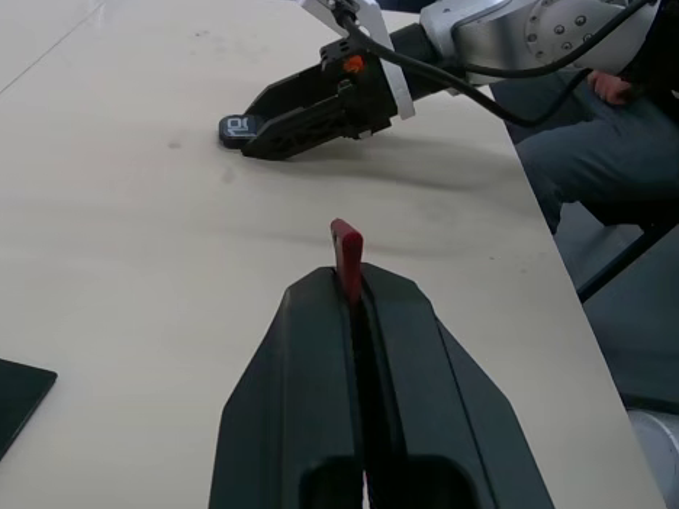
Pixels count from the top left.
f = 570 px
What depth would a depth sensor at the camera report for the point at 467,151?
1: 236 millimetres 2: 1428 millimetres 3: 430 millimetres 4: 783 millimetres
3
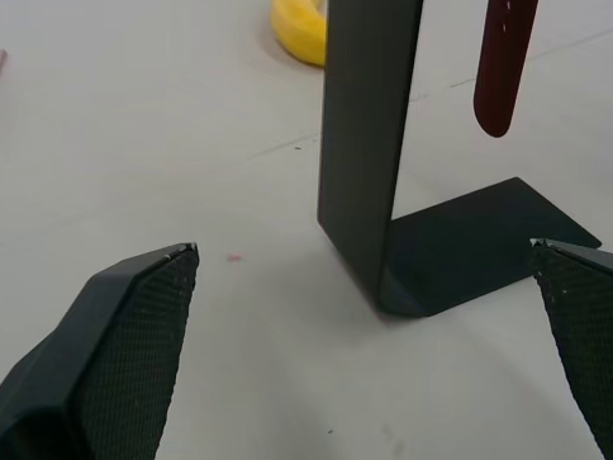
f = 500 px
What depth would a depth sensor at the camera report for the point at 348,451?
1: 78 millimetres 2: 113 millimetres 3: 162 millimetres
3
